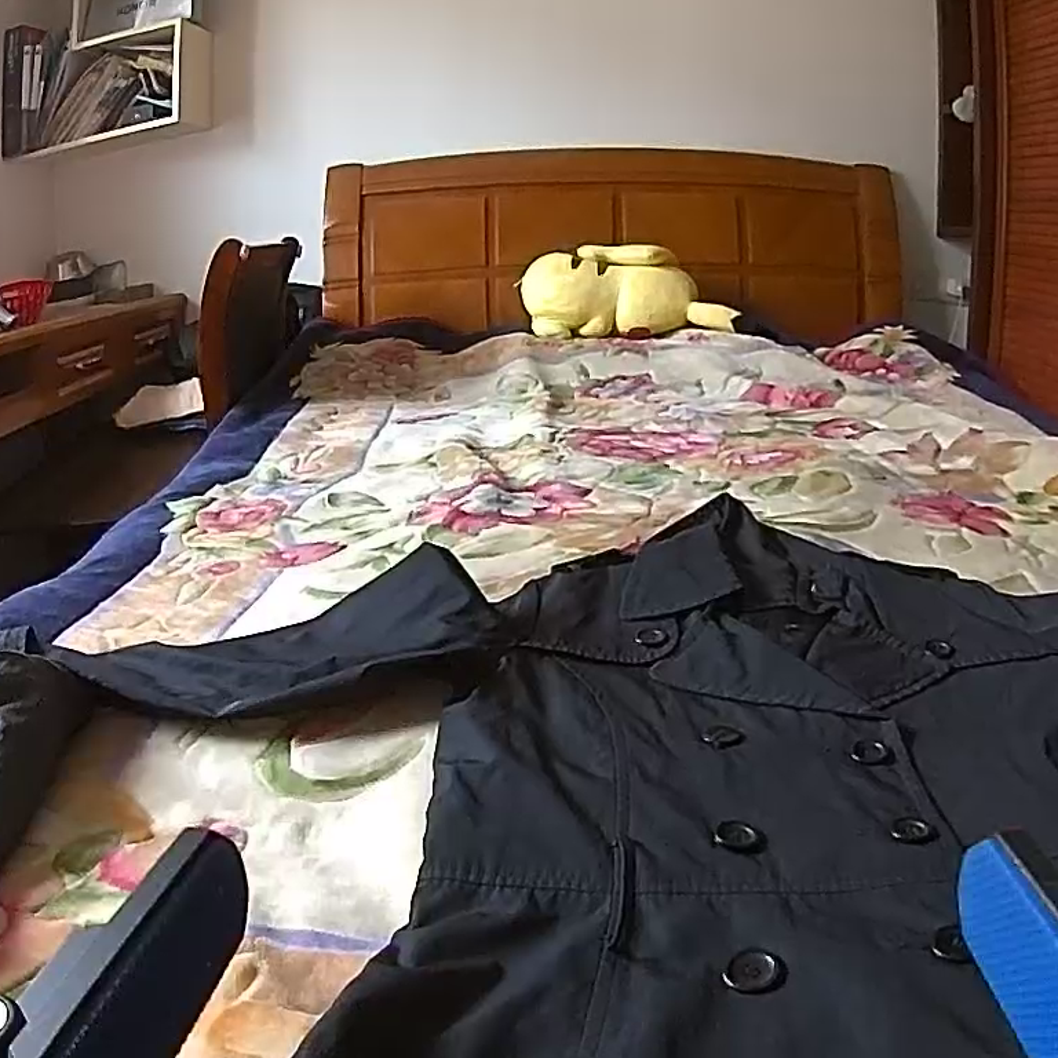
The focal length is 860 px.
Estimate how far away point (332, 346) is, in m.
1.708
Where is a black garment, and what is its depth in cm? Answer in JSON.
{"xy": [677, 974], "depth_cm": 32.0}
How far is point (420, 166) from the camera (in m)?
1.870
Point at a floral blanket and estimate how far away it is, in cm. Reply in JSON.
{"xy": [517, 451], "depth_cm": 116.3}
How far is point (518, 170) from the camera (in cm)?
188.8
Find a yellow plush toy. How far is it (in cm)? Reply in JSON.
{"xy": [601, 289], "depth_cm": 174.2}
